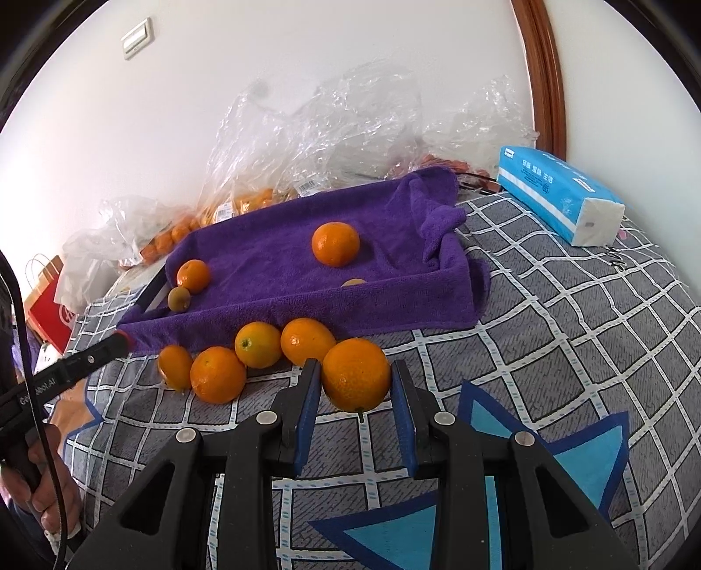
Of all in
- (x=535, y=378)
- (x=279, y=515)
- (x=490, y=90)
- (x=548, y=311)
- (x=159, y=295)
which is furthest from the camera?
(x=490, y=90)

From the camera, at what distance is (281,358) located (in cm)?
18.1

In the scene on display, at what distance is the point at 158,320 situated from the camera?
0.615 feet

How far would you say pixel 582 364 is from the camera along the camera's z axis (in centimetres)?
10.5

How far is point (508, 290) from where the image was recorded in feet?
0.555

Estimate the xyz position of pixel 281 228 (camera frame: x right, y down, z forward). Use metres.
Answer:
(-0.097, -0.093, 0.338)

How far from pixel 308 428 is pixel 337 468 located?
5.4 cm

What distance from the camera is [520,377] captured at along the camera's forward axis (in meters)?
0.127

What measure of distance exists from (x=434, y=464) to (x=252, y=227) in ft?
1.150

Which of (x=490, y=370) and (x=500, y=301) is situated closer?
(x=490, y=370)

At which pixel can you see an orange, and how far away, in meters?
(356, 379), 0.104 meters

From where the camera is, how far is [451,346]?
0.158 metres

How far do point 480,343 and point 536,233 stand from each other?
0.465 ft

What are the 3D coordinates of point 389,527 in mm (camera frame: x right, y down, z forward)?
(15, 99, 85)

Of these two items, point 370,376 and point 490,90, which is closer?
point 370,376

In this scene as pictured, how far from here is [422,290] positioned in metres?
0.162

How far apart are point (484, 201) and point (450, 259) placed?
6.58 inches

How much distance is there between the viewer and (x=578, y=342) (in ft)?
0.418

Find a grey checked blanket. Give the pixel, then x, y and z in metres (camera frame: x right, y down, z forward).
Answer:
(570, 316), at (0.146, 0.012, 0.141)
